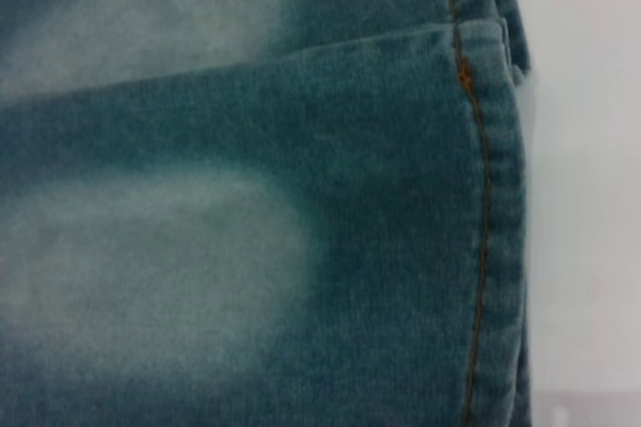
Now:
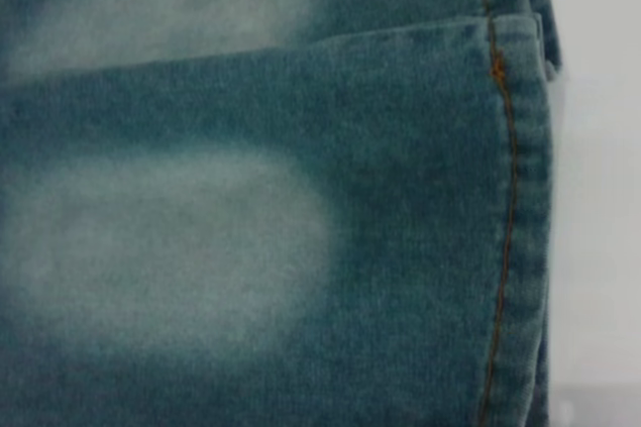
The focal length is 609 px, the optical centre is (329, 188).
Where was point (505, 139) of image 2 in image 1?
[476, 145]
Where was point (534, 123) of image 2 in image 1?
[504, 128]
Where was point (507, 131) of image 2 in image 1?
[478, 137]
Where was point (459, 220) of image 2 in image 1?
[435, 229]
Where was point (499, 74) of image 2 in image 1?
[466, 80]
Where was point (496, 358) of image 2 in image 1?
[476, 368]
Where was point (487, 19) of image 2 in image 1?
[452, 26]
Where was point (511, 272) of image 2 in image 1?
[488, 279]
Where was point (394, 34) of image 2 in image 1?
[361, 45]
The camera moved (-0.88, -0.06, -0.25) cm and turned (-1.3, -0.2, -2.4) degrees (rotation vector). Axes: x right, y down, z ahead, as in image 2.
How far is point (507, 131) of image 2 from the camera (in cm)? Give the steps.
Same point in image 1: (478, 137)
Lens distortion: small
With the camera's turn undone = (478, 137) rotated by (1.3, 0.2, 2.4) degrees = (483, 129)
Disparity in x = 483 - 507 = -24 px
Pixels from centre = 483 - 329 = 154 px
Depth = (focal length * move right - pixels from centre * move ahead) / disparity = (609 * (-0.88) - 154 * (-0.25)) / (-24) = (-535.92 - (-38.5)) / (-24) = -497.42 / (-24) = 20.7 cm
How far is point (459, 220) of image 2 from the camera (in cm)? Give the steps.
Same point in image 1: (435, 229)
Lens distortion: small
With the camera's turn undone = (435, 229) rotated by (1.3, 0.2, 2.4) degrees = (436, 220)
Disparity in x = 436 - 459 = -23 px
Pixels from centre = 436 - 329 = 107 px
Depth = (focal length * move right - pixels from centre * move ahead) / disparity = (609 * (-0.88) - 107 * (-0.25)) / (-23) = (-535.92 - (-26.75)) / (-23) = -509.17 / (-23) = 22.1 cm
